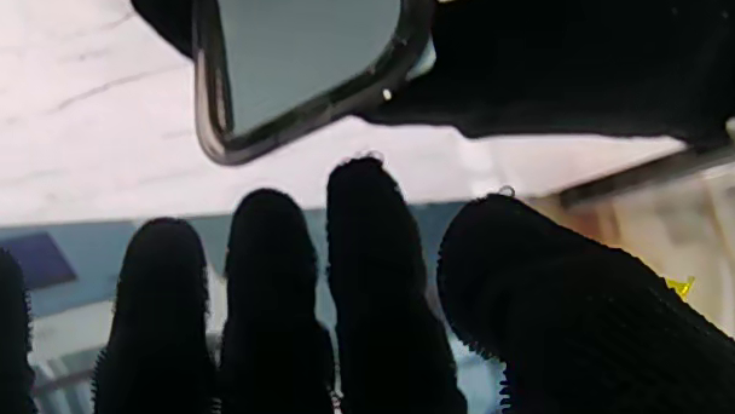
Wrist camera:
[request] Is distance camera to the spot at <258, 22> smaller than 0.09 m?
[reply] no
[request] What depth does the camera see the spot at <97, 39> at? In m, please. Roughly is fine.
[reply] Roughly 0.23 m from the viewpoint.
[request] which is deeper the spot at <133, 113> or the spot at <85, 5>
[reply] I'd go with the spot at <133, 113>.
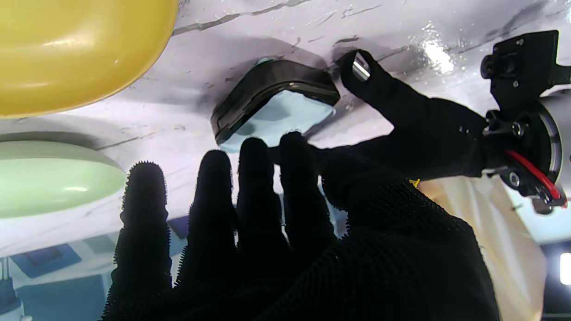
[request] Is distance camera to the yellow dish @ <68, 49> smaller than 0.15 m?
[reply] yes
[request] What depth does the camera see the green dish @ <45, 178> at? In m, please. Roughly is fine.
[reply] Roughly 0.16 m from the viewpoint.
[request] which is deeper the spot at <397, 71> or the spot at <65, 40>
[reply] I'd go with the spot at <397, 71>.
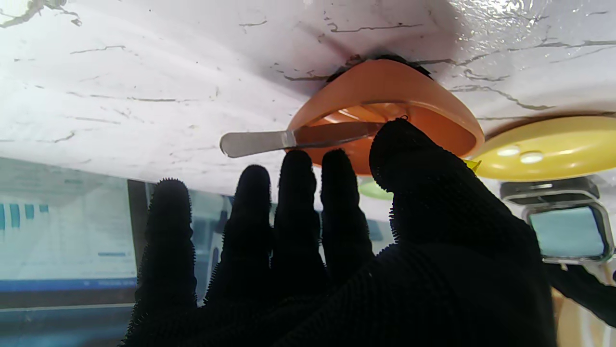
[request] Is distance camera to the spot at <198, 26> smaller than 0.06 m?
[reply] no
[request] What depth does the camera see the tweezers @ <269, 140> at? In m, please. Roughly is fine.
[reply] Roughly 0.12 m from the viewpoint.
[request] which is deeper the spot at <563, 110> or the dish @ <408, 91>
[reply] I'd go with the spot at <563, 110>.
